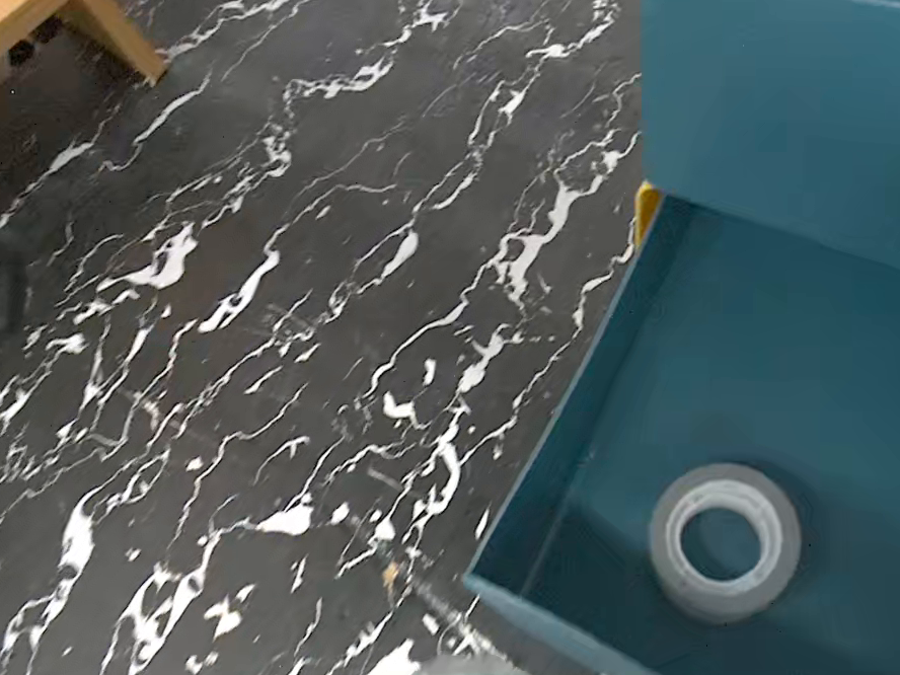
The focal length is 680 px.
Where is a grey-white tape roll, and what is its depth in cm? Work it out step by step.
Position in the image: (722, 486)
Endpoints: (654, 565), (796, 517)
Apparent size = √((796 - 654)² + (565 - 517)²) = 150 px
True size ≈ 5.0 cm
Distance from the camera = focal length · true size / apparent size = 680 · 5.0 / 150 = 22.7 cm
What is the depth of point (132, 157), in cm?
40.6
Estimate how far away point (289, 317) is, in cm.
32.8
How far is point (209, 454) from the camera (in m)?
0.30
